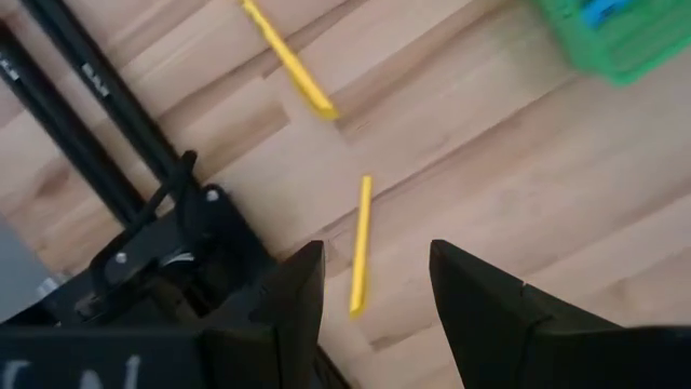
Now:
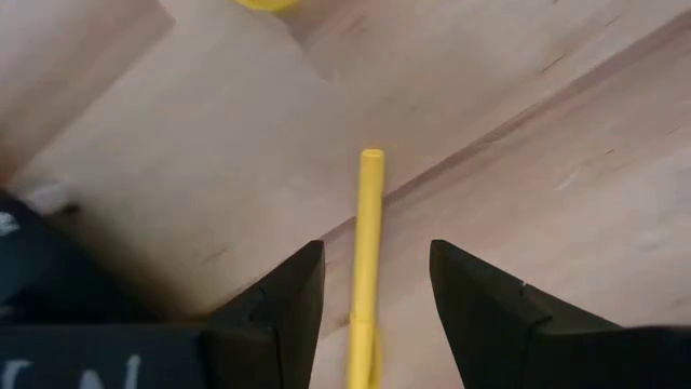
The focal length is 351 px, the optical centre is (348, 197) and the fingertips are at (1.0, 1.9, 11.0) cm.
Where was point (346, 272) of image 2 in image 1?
[351, 237]
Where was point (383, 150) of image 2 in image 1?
[371, 175]
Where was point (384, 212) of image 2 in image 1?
[371, 205]
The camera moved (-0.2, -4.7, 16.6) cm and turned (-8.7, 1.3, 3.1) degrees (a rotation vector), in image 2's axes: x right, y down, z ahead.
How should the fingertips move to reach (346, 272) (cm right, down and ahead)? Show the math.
Match in image 1: (351, 237)
Lens distortion: small
With the camera's turn undone = (351, 237) rotated by (8.7, -1.3, -3.1) degrees = (344, 184)
Parallax in y = 184 − 272 = -88 px
Pixels from centre = 184 − 197 = -13 px
Depth = (focal length × move down − pixels from centre × move ahead) ÷ parallax = (351 × (-4.7) − (-13) × 16.6) ÷ (-88) = (-1649.7 − (-215.8)) ÷ (-88) = -1433.9 ÷ (-88) = 16.3 cm
Right of the camera = (x − centre x) × depth ÷ focal length = (346 − 348) × 16.3 ÷ 351 = -0.1 cm
Down from the camera = (y − centre y) × depth ÷ focal length = (272 − 197) × 16.3 ÷ 351 = 3.5 cm
Offset = (right, down, depth) − fingertips = (-0.1, 3.5, 16.3) − (1.0, 1.9, 11.0) = (-1.1, 1.6, 5.3) cm
Between the fingers? no
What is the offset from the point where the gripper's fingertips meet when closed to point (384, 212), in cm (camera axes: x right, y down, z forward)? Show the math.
Match in image 1: (371, 205)
Lens distortion: small
With the camera's turn undone = (371, 205) rotated by (8.7, -1.3, -3.1) degrees = (362, 150)
Parallax in y = 150 − 212 = -62 px
Pixels from centre = 150 − 197 = -47 px
Depth = (focal length × move down − pixels from centre × move ahead) ÷ parallax = (351 × (-4.7) − (-47) × 16.6) ÷ (-62) = (-1649.7 − (-780.2)) ÷ (-62) = -869.5 ÷ (-62) = 14.0 cm
Right of the camera = (x − centre x) × depth ÷ focal length = (384 − 348) × 14.0 ÷ 351 = 1.4 cm
Down from the camera = (y − centre y) × depth ÷ focal length = (212 − 197) × 14.0 ÷ 351 = 0.6 cm
Offset = (right, down, depth) − fingertips = (1.4, 0.6, 14.0) − (1.0, 1.9, 11.0) = (0.4, -1.3, 3.0) cm
Between the fingers? no
